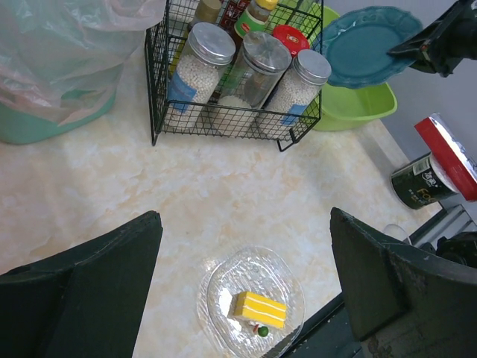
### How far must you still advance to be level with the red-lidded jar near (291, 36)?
0.382 m.

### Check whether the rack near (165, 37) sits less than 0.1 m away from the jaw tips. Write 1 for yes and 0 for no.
0

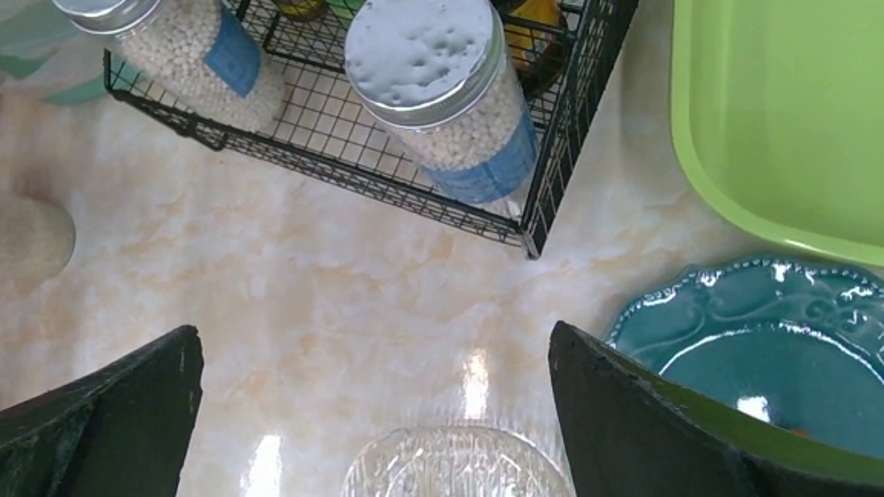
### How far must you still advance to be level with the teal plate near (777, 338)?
0.089 m.

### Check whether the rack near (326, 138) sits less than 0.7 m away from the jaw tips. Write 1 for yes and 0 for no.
1

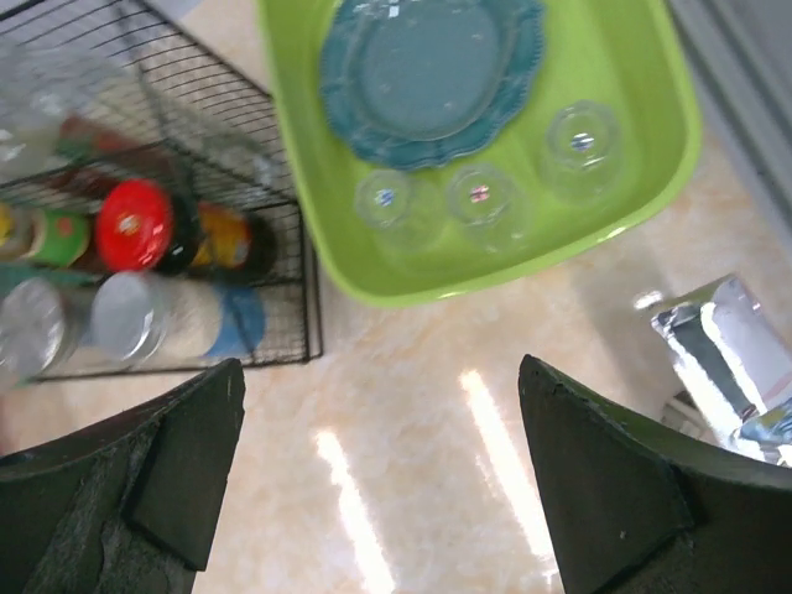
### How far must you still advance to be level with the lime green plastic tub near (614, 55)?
0.308 m.

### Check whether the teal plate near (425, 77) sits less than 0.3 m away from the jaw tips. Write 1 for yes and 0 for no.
0

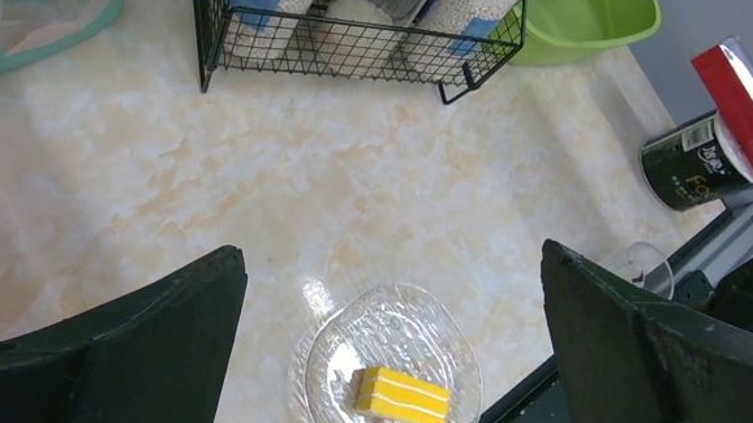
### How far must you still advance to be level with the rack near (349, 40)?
0.263 m.

